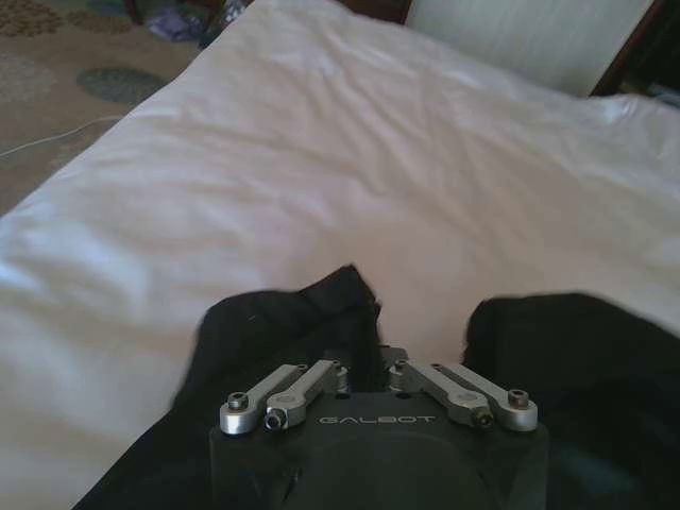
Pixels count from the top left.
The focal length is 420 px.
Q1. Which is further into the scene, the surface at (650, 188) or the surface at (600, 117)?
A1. the surface at (600, 117)

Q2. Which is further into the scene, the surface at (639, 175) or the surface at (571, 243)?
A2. the surface at (639, 175)

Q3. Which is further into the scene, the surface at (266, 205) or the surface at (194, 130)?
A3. the surface at (194, 130)

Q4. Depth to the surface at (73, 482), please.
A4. ~23.2 centimeters

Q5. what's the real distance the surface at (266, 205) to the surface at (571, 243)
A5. ~43.7 centimeters

